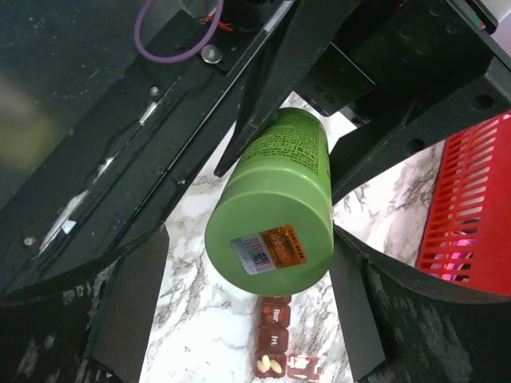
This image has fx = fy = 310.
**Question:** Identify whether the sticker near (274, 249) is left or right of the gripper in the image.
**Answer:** From what I can see, right.

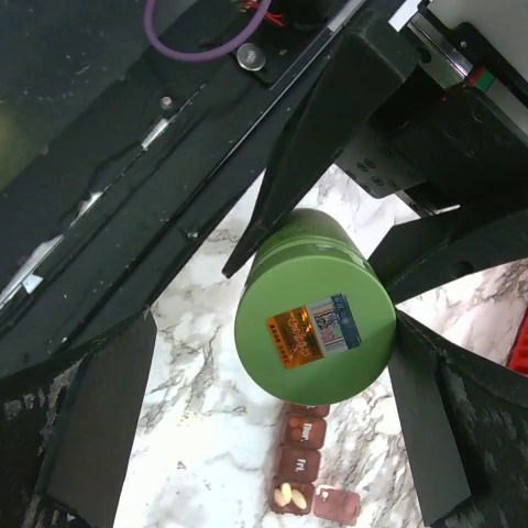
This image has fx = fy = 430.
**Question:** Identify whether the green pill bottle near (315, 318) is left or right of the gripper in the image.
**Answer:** From what I can see, right.

